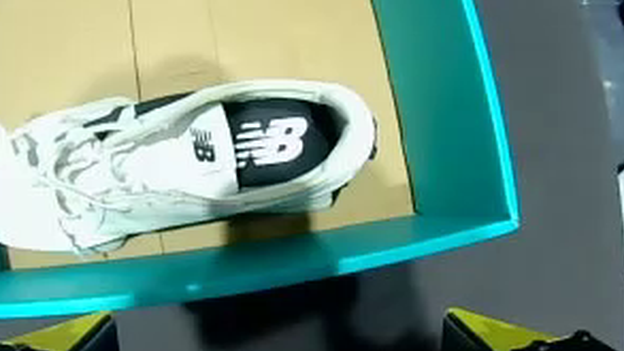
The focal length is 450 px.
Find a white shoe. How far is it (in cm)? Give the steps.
Position in the image: (186, 156)
Endpoints: (162, 98), (182, 229)
Span in pixels = √((182 - 162)² + (229 - 98)²) = 133 px
Actual span ≈ 7.9 cm
Distance = focal length × actual span / span in pixels = 450 × 7.9 / 133 = 26.7 cm
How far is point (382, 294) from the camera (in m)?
0.36
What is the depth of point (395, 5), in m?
0.34
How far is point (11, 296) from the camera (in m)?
0.22
